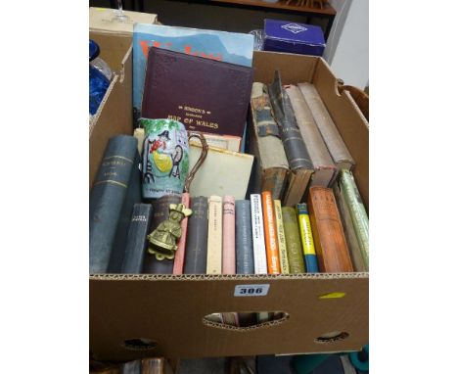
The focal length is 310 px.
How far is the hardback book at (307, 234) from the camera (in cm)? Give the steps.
Edges: (300, 203), (313, 273)
Actual size ≈ 14.5 cm
Apparent size = √((313 - 300)² + (273 - 203)²) = 71 px
Depth = focal length · actual size / apparent size = 310 · 14.5 / 71 = 63.3 cm
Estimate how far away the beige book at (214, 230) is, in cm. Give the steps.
Edges: (215, 195), (214, 274)
Actual size ≈ 14.9 cm
Apparent size = √((215 - 214)² + (274 - 195)²) = 79 px
Depth = focal length · actual size / apparent size = 310 · 14.9 / 79 = 58.5 cm
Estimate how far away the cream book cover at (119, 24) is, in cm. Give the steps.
Edges: (88, 17), (157, 22)
Actual size ≈ 24.0 cm
Apparent size = √((157 - 88)² + (22 - 17)²) = 69 px
Depth = focal length · actual size / apparent size = 310 · 24.0 / 69 = 107.8 cm
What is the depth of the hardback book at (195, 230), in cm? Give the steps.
Edges: (198, 196), (195, 274)
Actual size ≈ 14.7 cm
Apparent size = √((198 - 195)² + (274 - 196)²) = 78 px
Depth = focal length · actual size / apparent size = 310 · 14.7 / 78 = 58.4 cm
